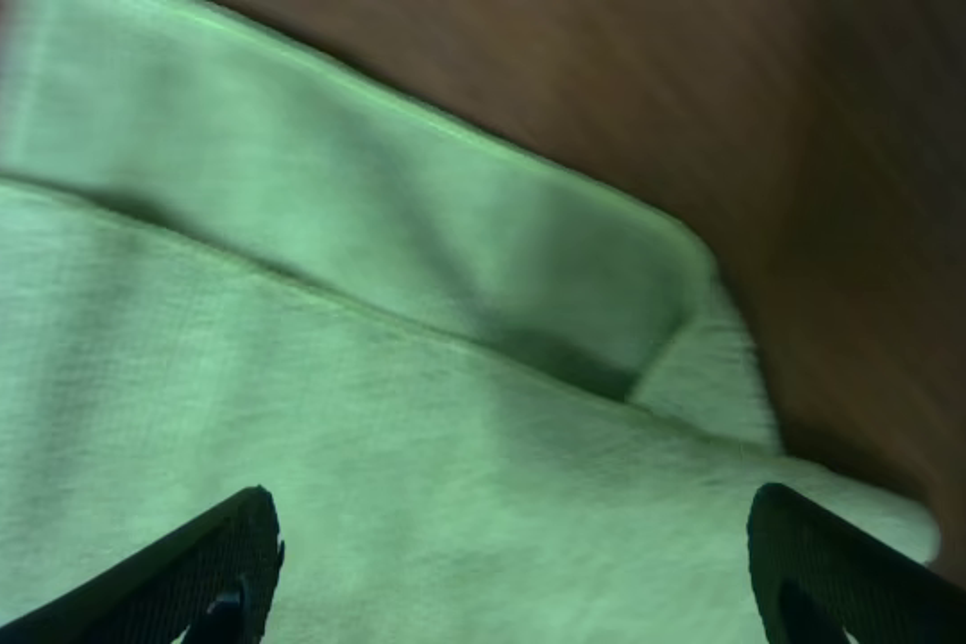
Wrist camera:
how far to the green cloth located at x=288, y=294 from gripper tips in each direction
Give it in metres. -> 0.060 meters left, 0.011 meters up, 0.076 meters forward
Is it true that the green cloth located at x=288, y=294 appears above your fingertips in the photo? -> yes
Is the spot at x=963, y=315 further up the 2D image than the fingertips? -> yes
